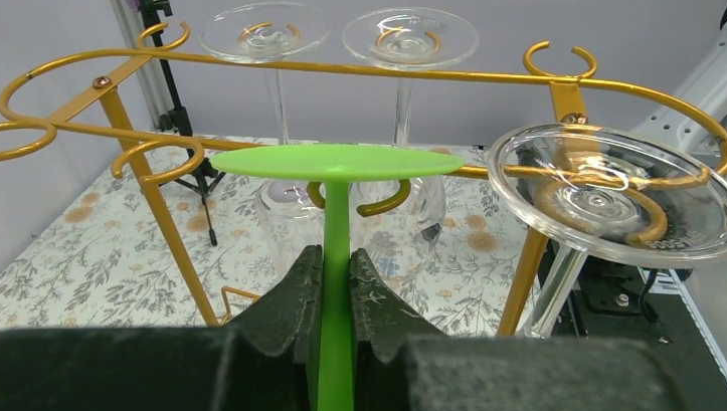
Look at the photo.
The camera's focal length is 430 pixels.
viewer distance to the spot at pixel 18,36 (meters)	0.558
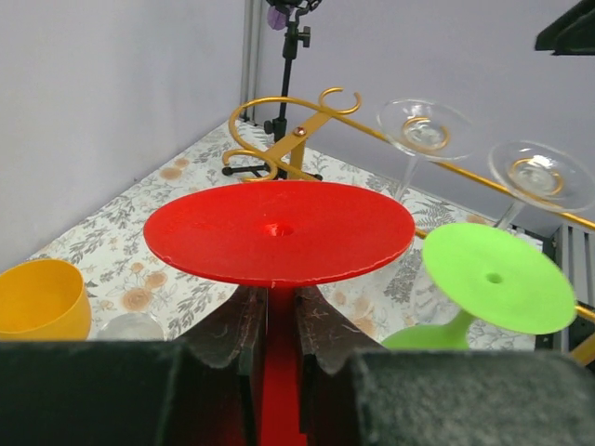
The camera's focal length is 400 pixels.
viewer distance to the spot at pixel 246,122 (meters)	0.981
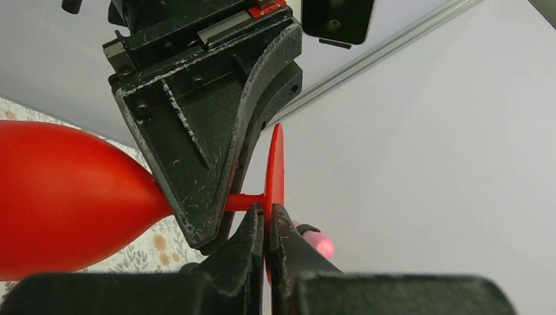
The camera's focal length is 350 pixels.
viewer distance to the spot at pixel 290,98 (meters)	0.222
